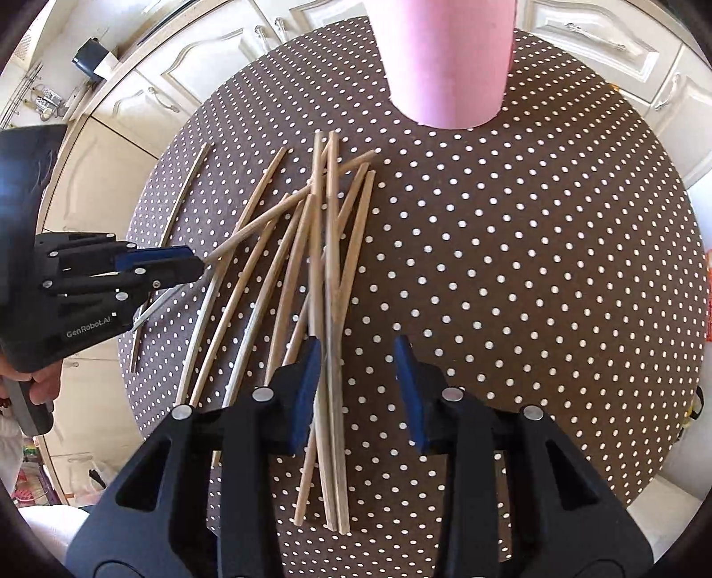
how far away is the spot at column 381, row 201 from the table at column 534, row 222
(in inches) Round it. 3 in
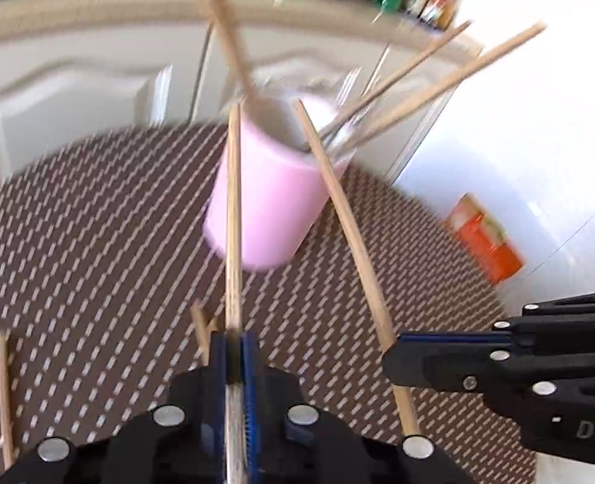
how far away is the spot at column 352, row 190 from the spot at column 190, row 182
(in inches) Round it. 7 in
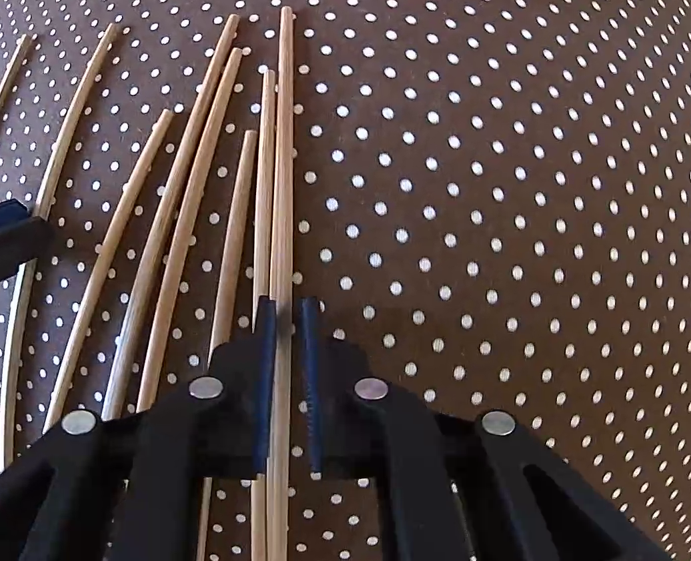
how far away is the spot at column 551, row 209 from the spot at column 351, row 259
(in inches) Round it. 3 in
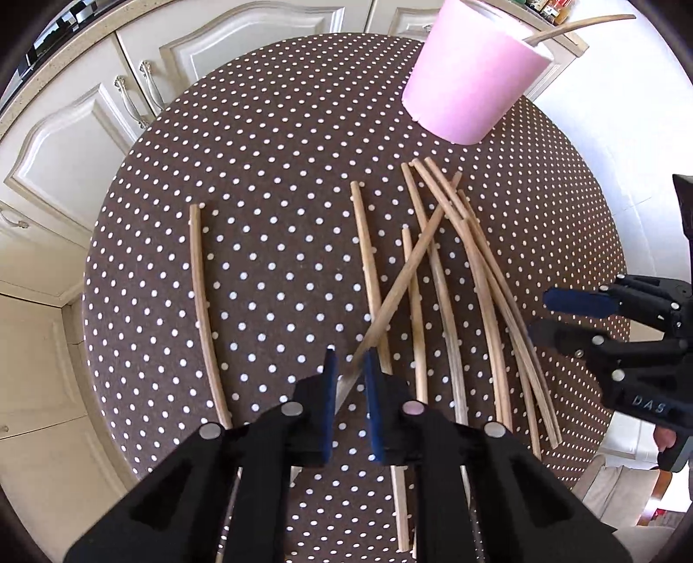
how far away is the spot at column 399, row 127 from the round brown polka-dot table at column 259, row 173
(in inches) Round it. 4 in
